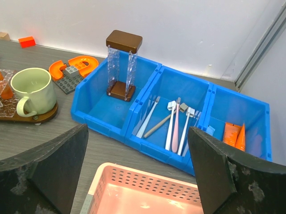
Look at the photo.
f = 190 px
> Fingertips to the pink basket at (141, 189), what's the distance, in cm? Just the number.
31.0
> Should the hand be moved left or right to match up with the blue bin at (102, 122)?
left
